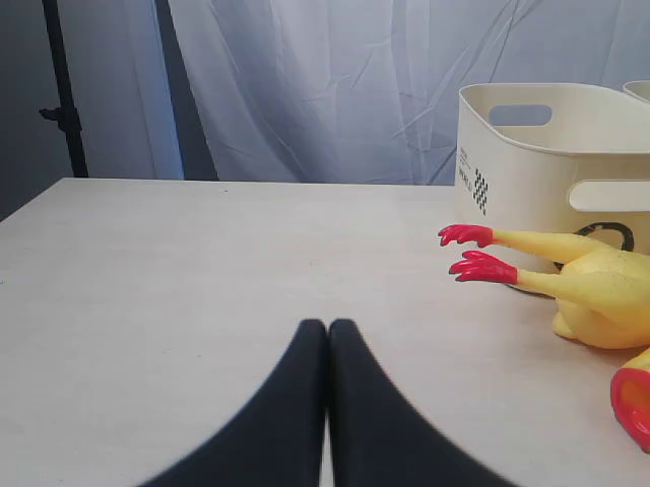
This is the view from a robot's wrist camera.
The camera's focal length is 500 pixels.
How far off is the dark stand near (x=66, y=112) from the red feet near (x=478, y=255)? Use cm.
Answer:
67.2
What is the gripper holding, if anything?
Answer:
The gripper isn't holding anything.
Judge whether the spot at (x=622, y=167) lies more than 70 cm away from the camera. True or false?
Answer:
False
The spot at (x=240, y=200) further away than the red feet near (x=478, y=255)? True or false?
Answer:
True
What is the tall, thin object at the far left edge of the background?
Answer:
It is a black pole with a clamp or knob on it.
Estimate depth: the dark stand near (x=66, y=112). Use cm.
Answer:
76.6
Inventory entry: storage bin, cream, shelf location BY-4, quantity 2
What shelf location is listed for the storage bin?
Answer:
BY-4
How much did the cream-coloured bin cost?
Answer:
The photo can't show what the bin cost, so I can't tell.
